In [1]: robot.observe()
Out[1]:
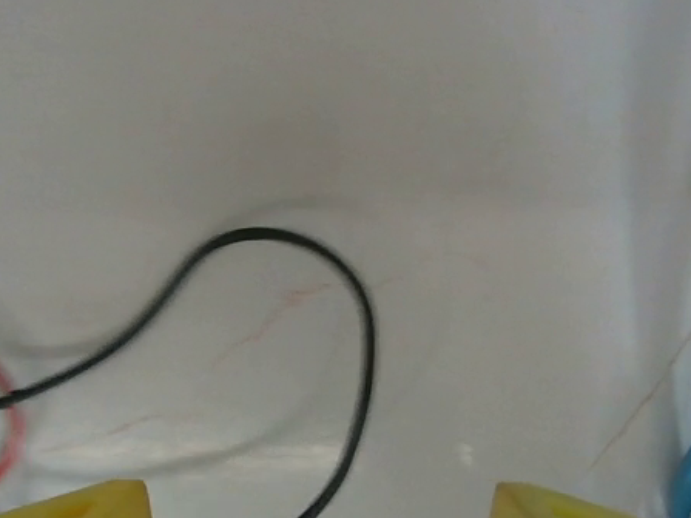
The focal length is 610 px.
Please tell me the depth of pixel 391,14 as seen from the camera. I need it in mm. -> 151
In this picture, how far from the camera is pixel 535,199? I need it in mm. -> 163
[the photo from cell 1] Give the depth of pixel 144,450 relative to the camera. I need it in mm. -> 165
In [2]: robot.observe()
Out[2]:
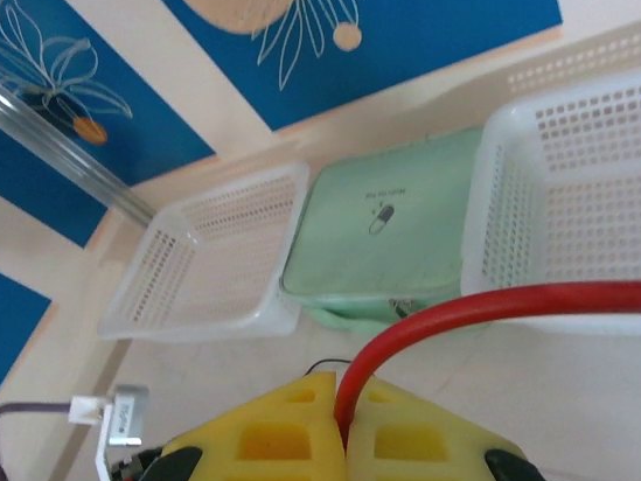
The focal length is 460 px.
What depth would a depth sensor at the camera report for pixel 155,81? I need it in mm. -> 680
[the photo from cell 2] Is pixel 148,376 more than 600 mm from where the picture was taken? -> yes
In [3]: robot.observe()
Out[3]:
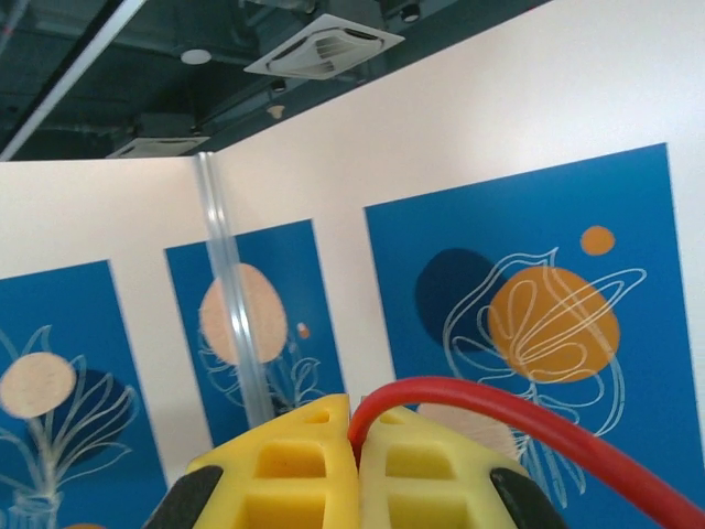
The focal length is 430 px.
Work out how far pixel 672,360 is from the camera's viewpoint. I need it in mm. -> 483
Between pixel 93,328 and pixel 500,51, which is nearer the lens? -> pixel 500,51
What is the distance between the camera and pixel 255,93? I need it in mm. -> 4063
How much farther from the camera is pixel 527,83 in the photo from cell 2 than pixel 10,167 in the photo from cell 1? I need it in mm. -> 402
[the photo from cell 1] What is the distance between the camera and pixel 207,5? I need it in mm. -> 146
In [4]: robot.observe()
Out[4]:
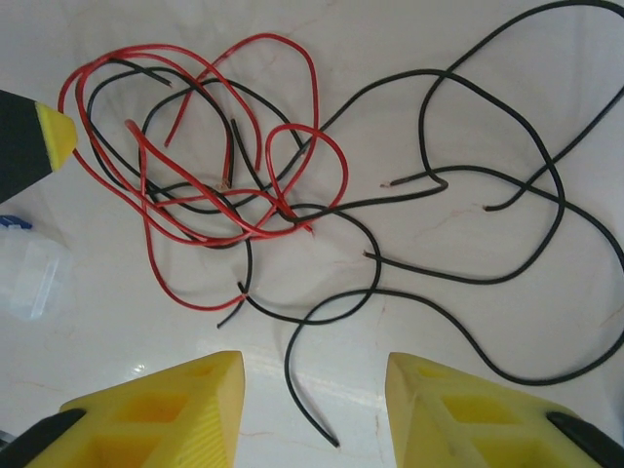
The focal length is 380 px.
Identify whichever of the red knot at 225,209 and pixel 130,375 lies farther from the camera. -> pixel 130,375
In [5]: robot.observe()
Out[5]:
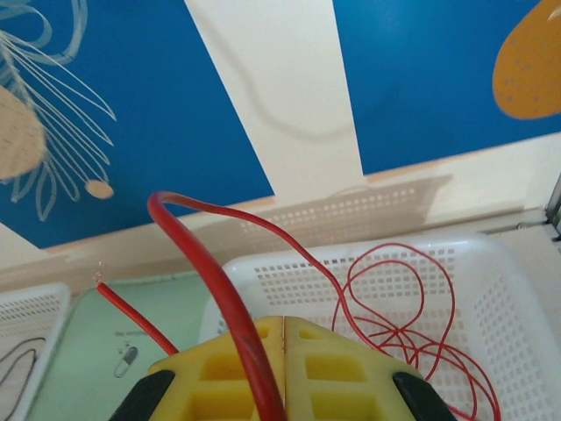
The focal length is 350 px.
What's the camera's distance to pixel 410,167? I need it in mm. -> 448
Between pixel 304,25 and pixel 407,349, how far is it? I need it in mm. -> 379
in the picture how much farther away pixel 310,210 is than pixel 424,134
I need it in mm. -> 100
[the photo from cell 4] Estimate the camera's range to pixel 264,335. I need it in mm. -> 273
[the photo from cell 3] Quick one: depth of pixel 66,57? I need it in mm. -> 2590
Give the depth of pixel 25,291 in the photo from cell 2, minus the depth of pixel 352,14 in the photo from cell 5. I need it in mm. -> 466
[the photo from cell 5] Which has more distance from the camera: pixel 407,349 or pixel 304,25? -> pixel 407,349
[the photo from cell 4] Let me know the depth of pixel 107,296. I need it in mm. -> 311
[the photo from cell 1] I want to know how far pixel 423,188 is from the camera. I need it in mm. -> 159
